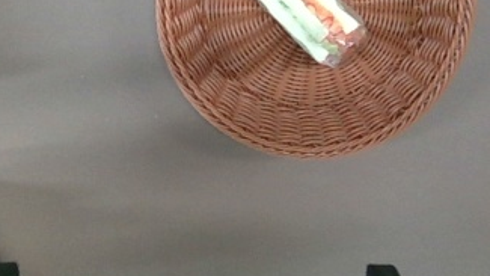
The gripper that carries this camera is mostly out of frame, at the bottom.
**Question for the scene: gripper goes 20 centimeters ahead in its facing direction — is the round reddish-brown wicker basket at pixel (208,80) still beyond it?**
Yes.

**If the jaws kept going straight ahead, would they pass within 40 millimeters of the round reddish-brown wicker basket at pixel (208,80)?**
Yes.

